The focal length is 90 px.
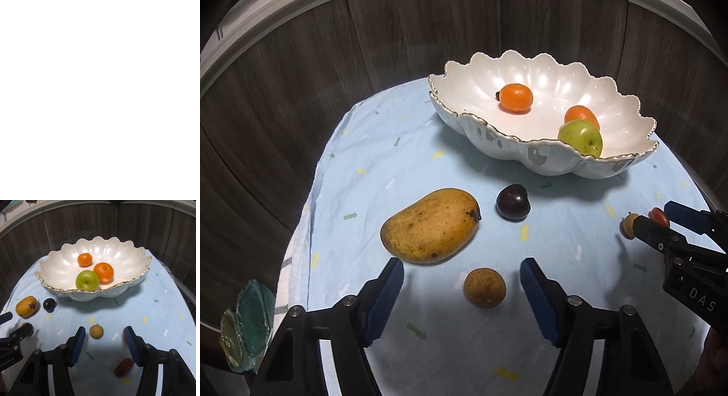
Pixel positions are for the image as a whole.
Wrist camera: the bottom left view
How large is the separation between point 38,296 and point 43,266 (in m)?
0.080

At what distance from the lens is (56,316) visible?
0.172 metres

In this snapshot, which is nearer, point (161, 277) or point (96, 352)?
point (96, 352)

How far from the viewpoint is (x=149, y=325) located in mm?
142

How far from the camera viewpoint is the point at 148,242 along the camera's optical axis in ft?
1.179

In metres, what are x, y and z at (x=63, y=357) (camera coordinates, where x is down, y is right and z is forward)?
(0.048, -0.029, 0.060)

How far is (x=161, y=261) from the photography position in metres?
0.339

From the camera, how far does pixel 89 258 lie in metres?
0.249

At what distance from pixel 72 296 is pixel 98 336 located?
0.231 ft

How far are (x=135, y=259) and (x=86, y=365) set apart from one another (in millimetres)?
268

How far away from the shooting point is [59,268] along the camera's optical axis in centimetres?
25.9

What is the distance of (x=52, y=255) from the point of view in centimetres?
24.5

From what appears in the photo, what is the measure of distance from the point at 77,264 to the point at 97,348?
0.817 ft

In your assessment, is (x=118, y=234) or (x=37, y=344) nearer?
(x=37, y=344)

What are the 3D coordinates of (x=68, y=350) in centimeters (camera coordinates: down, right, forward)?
(4.7, -2.7, 7.1)

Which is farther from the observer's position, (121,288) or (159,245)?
(159,245)

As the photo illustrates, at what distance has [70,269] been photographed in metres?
0.264

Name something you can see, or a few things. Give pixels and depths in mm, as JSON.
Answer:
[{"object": "small rough tan fruit", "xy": [96, 331], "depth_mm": 130}, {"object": "soft red fruit", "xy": [123, 367], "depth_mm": 94}, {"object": "green apple", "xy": [87, 281], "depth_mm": 166}, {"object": "white bowl", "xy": [55, 272], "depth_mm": 240}]
